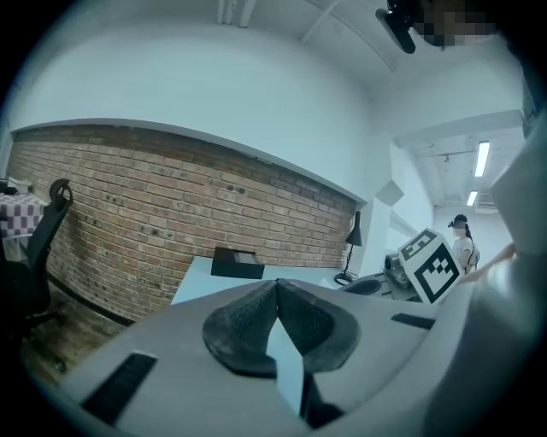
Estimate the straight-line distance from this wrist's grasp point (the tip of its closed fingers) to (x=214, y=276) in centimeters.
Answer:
55.1

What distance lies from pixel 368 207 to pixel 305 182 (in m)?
0.647

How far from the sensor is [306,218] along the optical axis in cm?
94.5

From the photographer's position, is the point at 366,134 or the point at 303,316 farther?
the point at 366,134

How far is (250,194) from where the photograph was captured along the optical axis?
787mm

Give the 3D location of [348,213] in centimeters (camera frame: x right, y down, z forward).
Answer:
(69.1, -2.8, 112.7)

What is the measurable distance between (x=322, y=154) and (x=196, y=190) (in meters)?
0.843

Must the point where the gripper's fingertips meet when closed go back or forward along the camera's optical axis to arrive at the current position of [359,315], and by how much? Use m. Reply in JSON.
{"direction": "back", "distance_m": 0.064}

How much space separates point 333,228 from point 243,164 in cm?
87.9

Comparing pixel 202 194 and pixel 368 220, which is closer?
pixel 202 194

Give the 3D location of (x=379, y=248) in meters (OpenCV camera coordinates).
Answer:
(1.045, 0.321, 1.064)

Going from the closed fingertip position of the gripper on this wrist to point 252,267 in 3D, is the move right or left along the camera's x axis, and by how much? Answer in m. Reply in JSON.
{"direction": "left", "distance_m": 0.117}

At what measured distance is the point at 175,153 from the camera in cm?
60.1

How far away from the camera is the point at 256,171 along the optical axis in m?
0.791

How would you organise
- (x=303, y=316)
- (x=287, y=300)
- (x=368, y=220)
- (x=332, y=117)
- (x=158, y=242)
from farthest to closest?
(x=368, y=220)
(x=332, y=117)
(x=158, y=242)
(x=287, y=300)
(x=303, y=316)

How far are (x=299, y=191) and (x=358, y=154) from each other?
2.253 ft

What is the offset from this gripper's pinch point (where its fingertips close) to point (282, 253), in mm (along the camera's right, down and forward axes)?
(44, 202, 775)

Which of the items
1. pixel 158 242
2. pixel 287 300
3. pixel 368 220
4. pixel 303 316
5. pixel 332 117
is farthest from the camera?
pixel 368 220

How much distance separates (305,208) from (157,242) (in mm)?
993

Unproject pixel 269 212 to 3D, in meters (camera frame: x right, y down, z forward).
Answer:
(-0.035, -0.025, 0.838)

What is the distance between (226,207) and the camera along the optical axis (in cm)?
73.9

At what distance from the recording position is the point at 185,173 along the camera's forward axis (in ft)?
2.091

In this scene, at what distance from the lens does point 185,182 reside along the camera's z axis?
64.1 cm

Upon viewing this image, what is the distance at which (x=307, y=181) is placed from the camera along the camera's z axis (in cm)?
93.3

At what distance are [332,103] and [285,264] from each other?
1.393 meters

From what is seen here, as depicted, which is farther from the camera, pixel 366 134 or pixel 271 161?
pixel 366 134

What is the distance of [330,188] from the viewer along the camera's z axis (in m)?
1.023
